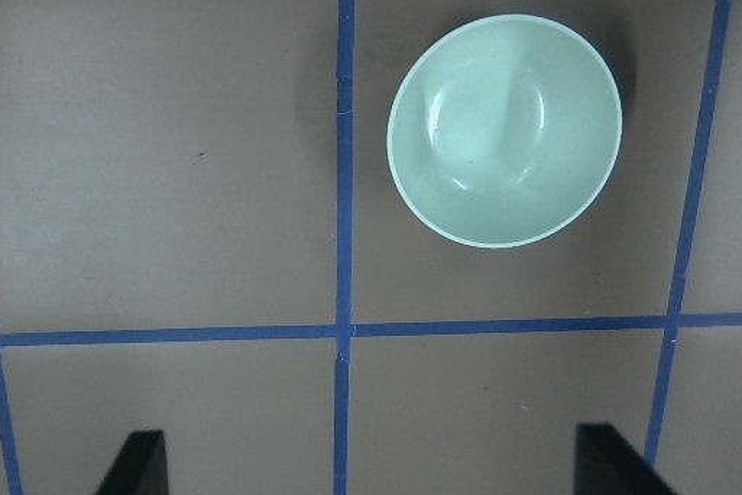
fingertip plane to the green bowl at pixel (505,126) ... 11.2 inches
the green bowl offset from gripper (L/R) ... 4.3 inches to the right
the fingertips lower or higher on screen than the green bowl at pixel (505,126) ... lower
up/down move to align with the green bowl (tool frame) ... 2.9 inches up
